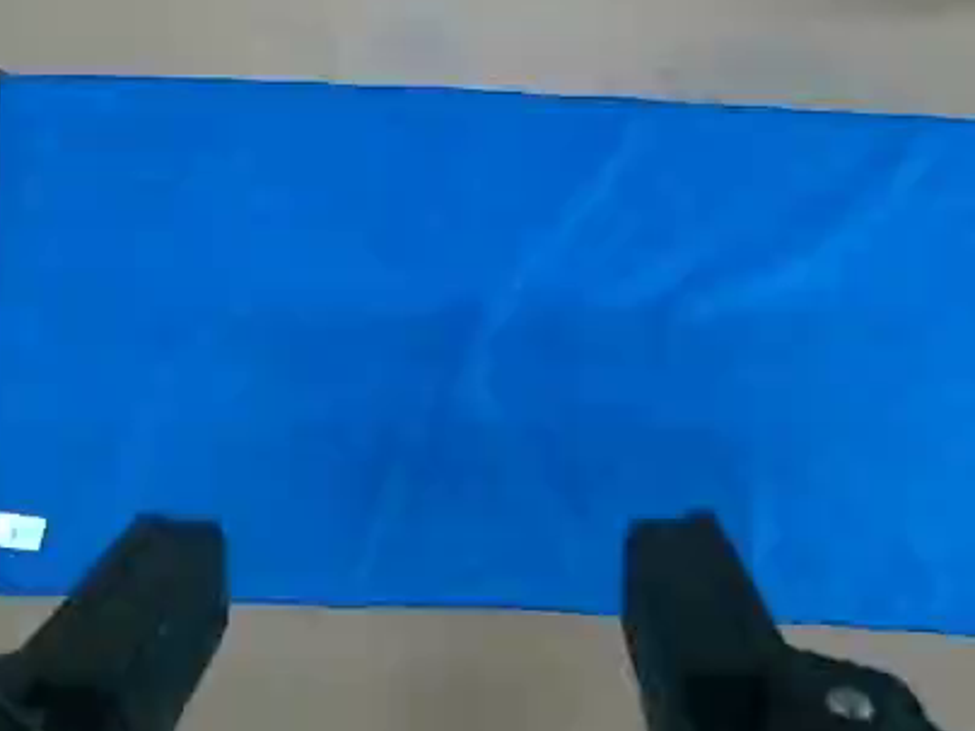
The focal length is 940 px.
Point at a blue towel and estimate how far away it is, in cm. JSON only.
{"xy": [421, 336], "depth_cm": 60.4}
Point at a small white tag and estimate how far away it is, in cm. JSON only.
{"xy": [18, 531], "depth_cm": 61.3}
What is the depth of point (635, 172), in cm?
59.9
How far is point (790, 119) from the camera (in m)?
0.599
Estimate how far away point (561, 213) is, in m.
0.600
